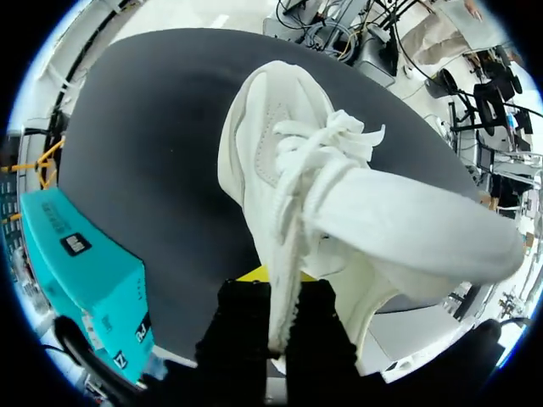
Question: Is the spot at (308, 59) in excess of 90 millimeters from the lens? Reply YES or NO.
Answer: YES

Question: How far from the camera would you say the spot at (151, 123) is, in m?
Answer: around 0.199 meters

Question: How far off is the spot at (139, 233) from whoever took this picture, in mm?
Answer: around 222 millimeters

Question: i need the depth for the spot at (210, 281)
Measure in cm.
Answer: around 24.0 centimeters

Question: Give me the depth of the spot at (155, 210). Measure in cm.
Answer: around 21.9 centimeters

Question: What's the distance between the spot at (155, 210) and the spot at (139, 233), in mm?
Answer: around 58 millimeters

